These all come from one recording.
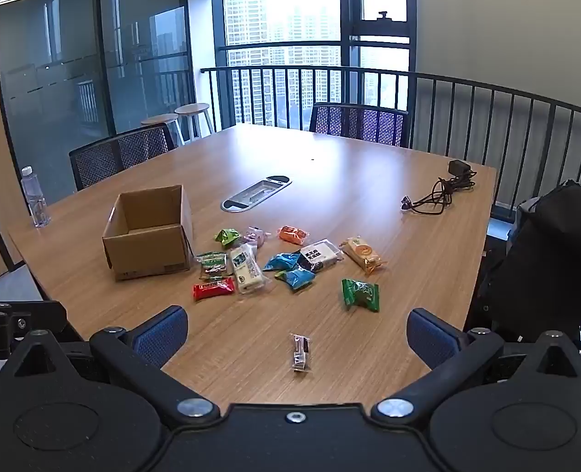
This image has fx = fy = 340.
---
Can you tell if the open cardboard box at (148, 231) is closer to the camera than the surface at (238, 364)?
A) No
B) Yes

A

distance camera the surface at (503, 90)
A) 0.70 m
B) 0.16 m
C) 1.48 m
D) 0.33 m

C

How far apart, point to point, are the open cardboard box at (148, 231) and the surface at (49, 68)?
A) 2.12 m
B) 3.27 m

A

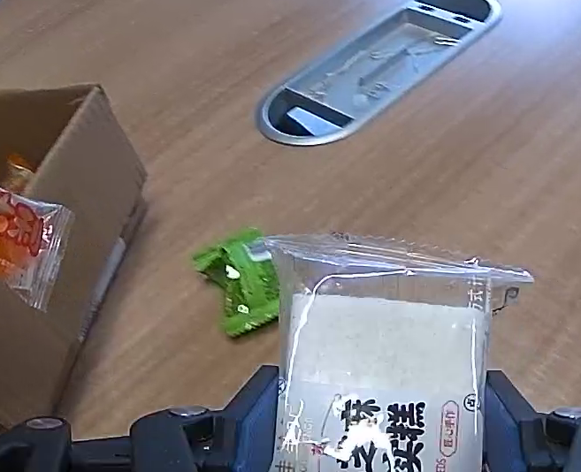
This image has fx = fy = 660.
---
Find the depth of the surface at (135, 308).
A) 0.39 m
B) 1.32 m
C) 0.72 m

A

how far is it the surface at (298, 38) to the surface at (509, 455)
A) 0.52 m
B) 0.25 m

A

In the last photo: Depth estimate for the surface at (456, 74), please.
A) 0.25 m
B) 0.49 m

B

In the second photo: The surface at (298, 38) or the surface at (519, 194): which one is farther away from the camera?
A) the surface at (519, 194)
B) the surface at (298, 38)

B

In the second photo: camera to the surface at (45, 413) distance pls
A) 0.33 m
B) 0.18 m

A

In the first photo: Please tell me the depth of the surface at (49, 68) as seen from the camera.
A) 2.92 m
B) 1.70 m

B

